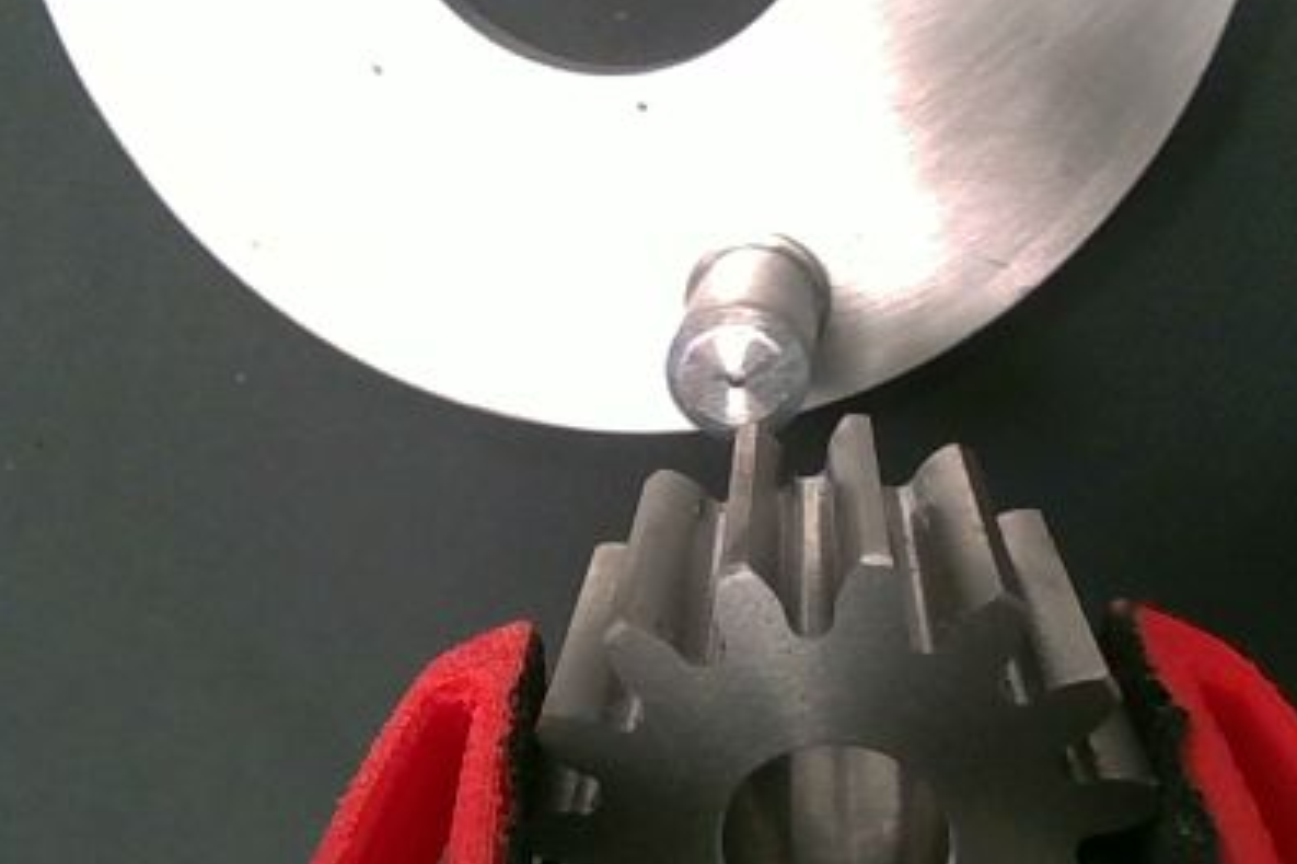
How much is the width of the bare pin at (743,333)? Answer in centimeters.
It's about 1.4 centimeters across.
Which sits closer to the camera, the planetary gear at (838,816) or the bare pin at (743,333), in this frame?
The planetary gear is nearer the lens.
